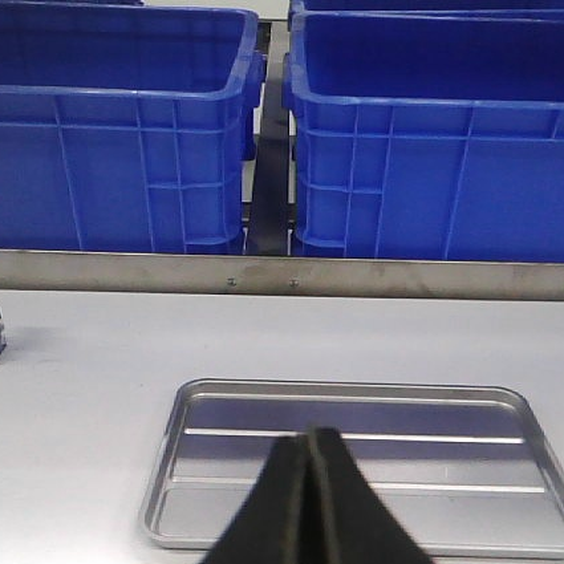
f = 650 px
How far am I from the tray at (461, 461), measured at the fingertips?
30 centimetres away.
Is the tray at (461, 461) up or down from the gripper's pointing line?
You'd move down.
